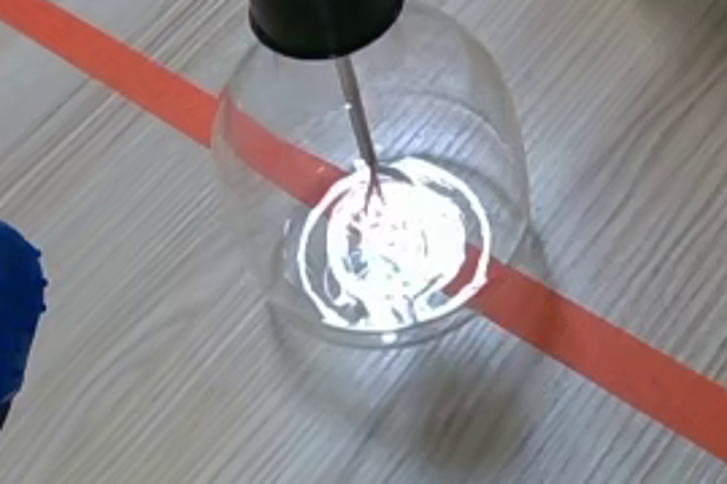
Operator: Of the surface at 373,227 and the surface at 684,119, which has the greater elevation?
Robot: the surface at 373,227
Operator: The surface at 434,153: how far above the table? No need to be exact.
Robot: 8 cm
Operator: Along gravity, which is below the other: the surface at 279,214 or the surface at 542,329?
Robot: the surface at 542,329
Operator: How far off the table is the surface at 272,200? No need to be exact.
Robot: 7 cm
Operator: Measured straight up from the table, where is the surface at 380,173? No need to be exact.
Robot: 8 cm
